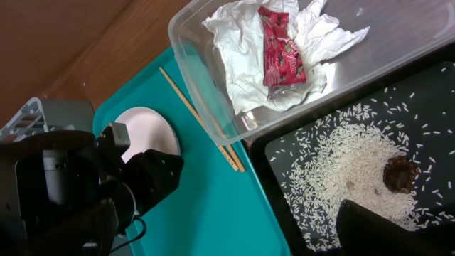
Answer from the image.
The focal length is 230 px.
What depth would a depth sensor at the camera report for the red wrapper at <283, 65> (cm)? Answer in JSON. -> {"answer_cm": 29.0}
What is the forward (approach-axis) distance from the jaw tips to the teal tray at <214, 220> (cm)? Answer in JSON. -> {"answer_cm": 21.3}
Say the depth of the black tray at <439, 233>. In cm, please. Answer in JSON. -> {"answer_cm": 25.7}
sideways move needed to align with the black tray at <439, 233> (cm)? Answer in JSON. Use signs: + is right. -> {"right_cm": 24.0}
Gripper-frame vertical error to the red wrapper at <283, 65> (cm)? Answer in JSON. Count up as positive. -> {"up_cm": 2.2}
